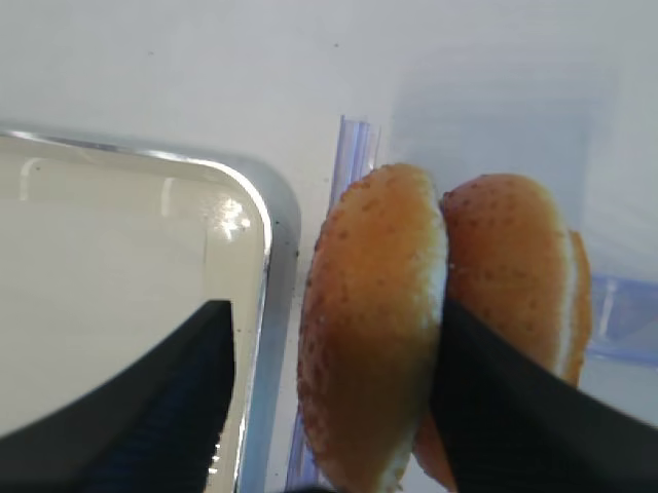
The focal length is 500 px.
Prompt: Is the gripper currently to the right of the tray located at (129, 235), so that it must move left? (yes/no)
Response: yes

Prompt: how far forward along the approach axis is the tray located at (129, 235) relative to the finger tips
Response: 9.6 cm

